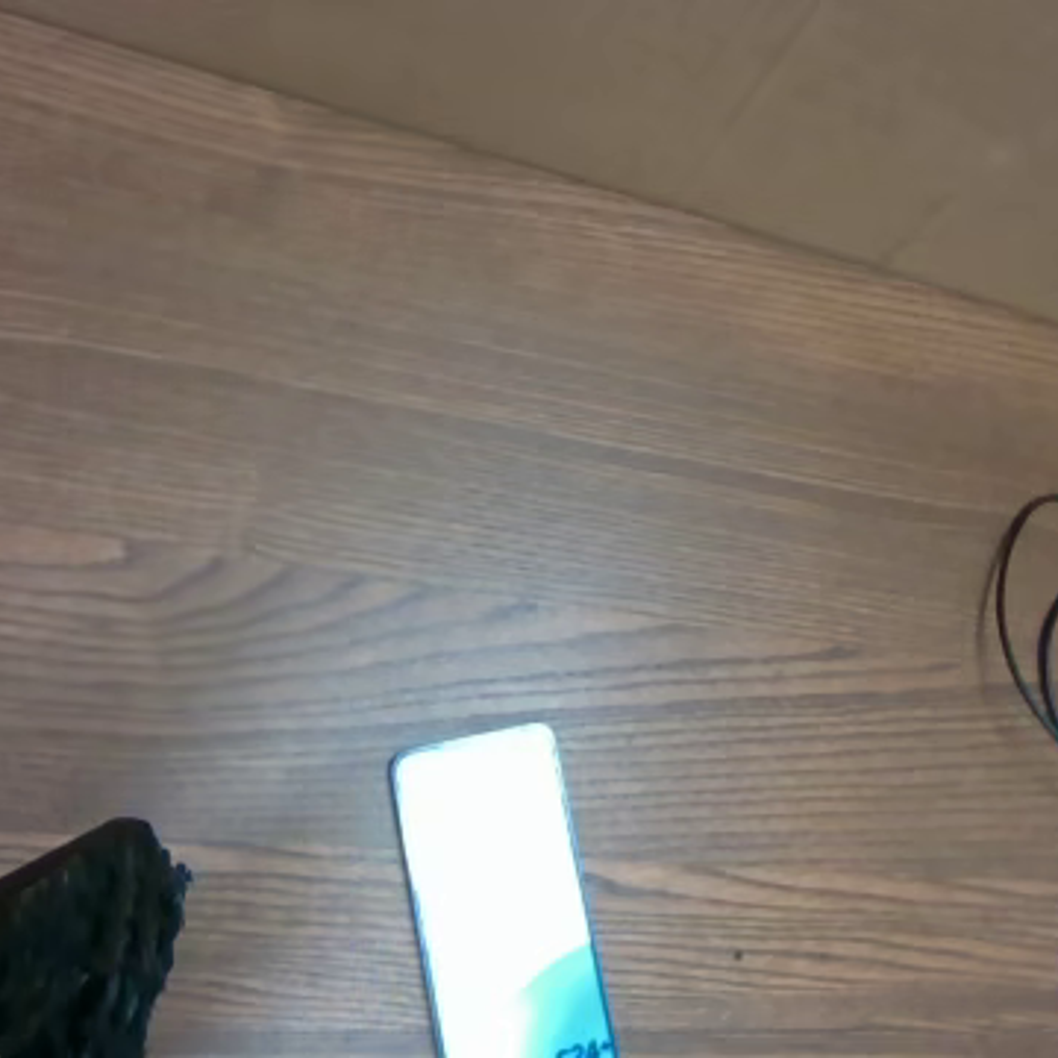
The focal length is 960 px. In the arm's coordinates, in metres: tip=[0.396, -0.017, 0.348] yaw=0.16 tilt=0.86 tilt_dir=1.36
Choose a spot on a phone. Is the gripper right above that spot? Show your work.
Phone: at (492, 853)
Spot straight below the gripper: (308, 852)
Error right in the picture ~ 0.078 m
Error up in the picture ~ 0.001 m
Picture right, in the arm's axes = (cos(yaw), sin(yaw)) = (cos(0.16), sin(0.16)) = (0.987, 0.159)
Picture up, in the arm's axes = (-sin(yaw), cos(yaw)) = (-0.159, 0.987)
Move = error right * picture right + error up * picture up = 0.078 * (0.987, 0.159) + 0.001 * (-0.159, 0.987) = (0.077, 0.013) m
Target = tip + move = (0.396, -0.017) + (0.077, 0.013) = (0.473, -0.004) m
Distance to move = sqrt(0.077**2 + 0.013**2) = 0.078 m
Lined up (within 0.02 m)? 0.078 >= 0.02, so no
